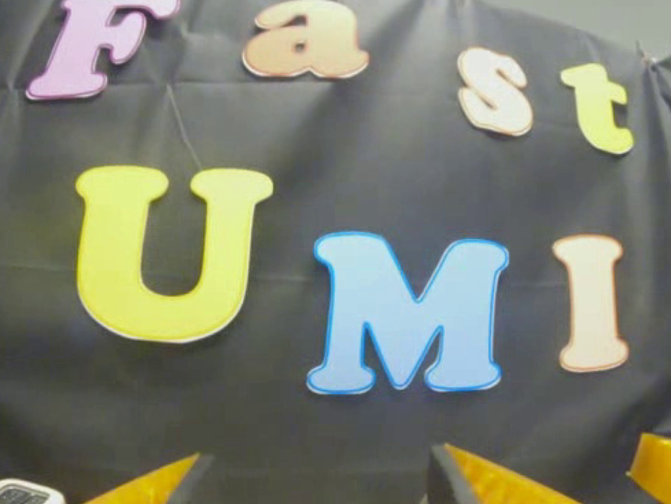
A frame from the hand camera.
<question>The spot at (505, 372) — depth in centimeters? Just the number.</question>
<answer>76.9</answer>
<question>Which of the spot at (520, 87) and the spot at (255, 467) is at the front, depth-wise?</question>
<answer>spot at (255, 467)</answer>
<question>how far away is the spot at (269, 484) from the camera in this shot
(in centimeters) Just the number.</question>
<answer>67.6</answer>
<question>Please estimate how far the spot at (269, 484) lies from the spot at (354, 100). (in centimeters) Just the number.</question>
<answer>81.0</answer>
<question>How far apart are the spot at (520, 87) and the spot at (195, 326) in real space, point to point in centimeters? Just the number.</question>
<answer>86.9</answer>
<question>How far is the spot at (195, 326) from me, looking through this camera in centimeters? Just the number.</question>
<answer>68.2</answer>
